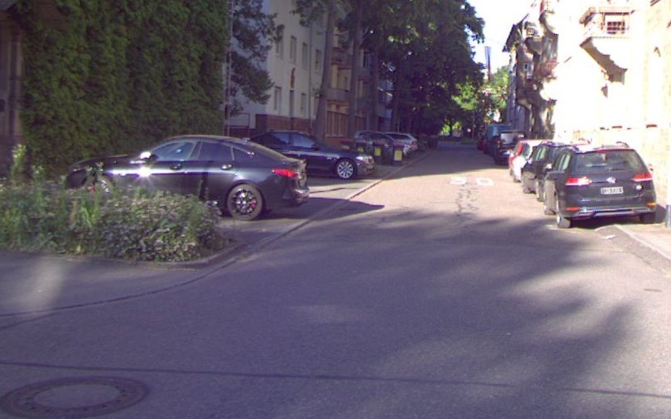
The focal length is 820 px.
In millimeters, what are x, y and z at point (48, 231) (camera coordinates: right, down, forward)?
(-3346, 227, 9903)

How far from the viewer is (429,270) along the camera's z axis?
8737mm

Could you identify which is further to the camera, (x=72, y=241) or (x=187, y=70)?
(x=187, y=70)

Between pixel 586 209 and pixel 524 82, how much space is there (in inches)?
1646

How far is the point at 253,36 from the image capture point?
39683 millimetres

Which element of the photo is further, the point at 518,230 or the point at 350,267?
the point at 518,230

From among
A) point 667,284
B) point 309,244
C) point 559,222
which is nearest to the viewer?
point 667,284

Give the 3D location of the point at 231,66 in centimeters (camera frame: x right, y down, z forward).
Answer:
(-440, -588, 3474)

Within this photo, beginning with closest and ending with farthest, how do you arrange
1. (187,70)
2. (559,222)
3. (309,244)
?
(309,244) < (559,222) < (187,70)

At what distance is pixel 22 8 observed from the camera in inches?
686

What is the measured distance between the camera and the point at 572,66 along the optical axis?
132ft

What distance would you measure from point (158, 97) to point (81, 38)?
4.50 metres

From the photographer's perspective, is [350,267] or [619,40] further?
[619,40]

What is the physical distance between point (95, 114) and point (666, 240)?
1484cm

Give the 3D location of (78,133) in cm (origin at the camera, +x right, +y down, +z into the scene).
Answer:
(-626, -183, 2040)

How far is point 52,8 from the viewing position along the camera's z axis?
58.7 feet

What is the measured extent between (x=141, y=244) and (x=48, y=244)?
1019mm

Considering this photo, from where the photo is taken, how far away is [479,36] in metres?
68.4

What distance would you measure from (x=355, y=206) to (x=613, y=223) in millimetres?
4787

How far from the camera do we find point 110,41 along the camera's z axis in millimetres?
21990

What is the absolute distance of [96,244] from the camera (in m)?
9.66

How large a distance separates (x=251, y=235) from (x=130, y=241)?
225 cm

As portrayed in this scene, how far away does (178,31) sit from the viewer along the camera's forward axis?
27192 millimetres
